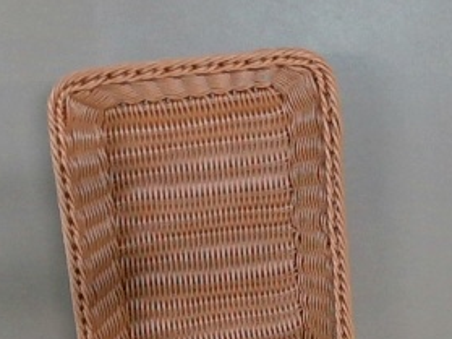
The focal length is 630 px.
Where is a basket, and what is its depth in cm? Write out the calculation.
Position in the image: (198, 164)
Endpoints: (68, 261), (343, 232)
Size in the image = √((343 − 68)² + (261 − 232)²) = 277 px
Physical size ≈ 24.2 cm
Distance = focal length × physical size ÷ size in the image = 630 × 24.2 ÷ 277 = 55.0 cm
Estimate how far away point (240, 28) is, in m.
0.58
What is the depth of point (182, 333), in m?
0.63
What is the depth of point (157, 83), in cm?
55.6
